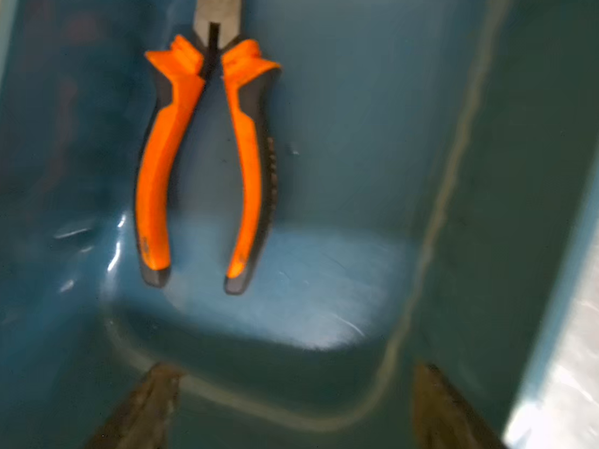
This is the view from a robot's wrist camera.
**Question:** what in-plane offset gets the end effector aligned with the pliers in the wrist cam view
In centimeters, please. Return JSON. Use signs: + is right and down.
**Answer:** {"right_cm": -4.0, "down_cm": -6.1}

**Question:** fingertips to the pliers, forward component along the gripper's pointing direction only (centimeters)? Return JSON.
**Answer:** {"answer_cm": 8.3}

